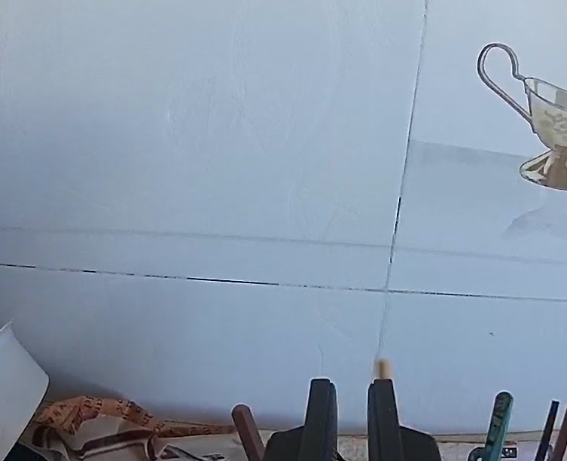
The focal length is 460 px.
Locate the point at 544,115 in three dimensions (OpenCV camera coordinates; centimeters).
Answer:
(15.0, -7.2, 23.6)

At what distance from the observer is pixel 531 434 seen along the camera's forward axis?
309 mm

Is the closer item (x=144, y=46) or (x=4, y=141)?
(x=144, y=46)

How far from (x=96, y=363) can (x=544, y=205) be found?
0.333 metres

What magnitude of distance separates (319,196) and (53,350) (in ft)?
0.771

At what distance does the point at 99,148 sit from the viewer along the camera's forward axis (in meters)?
0.265

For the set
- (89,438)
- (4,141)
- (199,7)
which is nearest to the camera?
(199,7)

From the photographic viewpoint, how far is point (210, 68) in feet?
0.801

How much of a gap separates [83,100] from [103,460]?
24.3 cm

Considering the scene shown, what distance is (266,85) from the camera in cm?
24.6

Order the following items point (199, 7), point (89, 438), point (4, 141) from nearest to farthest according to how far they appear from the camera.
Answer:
point (199, 7) < point (4, 141) < point (89, 438)

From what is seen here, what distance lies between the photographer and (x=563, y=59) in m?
0.221

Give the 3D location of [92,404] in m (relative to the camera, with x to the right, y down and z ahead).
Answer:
(-0.137, 0.115, 0.287)

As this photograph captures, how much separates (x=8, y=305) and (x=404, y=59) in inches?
12.70

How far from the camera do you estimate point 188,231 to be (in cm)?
28.0

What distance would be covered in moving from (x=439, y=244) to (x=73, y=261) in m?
0.240

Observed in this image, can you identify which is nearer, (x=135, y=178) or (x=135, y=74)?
(x=135, y=74)

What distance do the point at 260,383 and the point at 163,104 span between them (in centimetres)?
19.7

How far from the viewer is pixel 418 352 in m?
0.300

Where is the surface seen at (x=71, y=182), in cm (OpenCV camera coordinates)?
(-13.6, -3.3, 27.3)

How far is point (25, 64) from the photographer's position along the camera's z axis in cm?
24.7

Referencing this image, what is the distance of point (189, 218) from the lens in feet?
0.908

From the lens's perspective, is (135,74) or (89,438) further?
(89,438)
